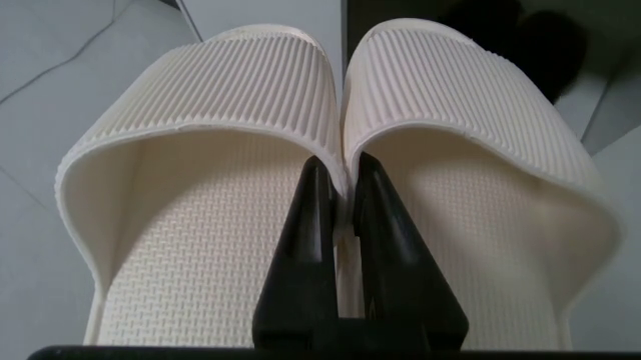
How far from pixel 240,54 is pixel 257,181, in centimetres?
9 cm.
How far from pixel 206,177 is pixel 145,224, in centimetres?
6 cm.
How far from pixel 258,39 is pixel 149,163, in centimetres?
12 cm.
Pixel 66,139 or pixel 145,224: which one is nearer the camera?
Pixel 145,224.
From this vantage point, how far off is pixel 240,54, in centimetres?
21 cm.
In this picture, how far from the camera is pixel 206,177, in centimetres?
24 cm.
